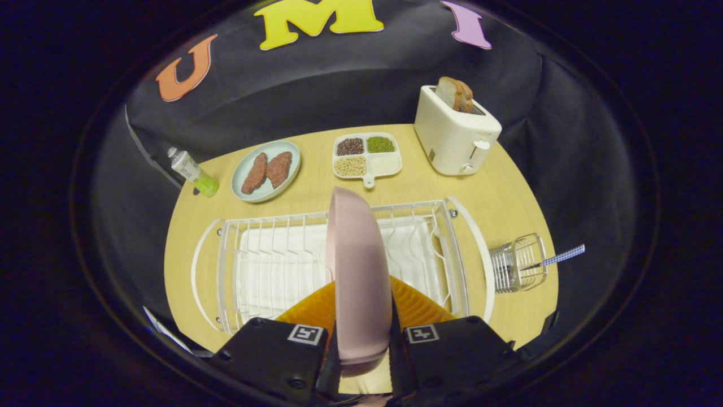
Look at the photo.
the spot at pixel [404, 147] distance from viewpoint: 45 cm.
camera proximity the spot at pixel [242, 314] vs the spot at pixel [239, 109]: The spot at pixel [242, 314].
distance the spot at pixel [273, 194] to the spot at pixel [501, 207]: 54 cm.
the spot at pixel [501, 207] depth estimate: 35 cm.
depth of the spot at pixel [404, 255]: 30 cm.
